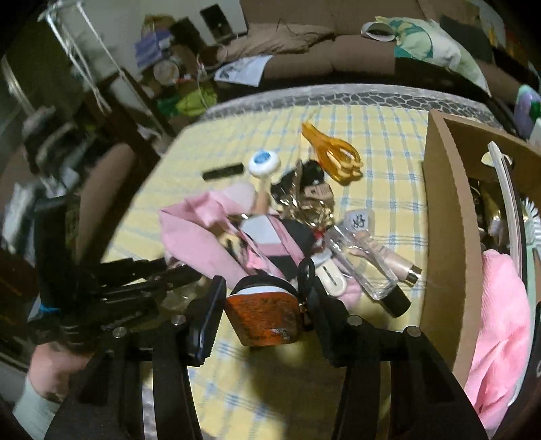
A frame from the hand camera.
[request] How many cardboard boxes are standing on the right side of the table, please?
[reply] There is one cardboard box on the right side of the table.
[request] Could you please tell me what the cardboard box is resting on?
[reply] The table with the checked cloth
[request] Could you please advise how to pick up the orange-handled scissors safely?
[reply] By the handles, blades closed
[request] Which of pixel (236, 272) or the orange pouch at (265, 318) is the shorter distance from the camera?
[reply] The nearer one is the orange pouch at (265, 318).
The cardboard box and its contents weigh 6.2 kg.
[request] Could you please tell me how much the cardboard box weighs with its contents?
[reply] The cardboard box and its contents weigh 6.2 kg.
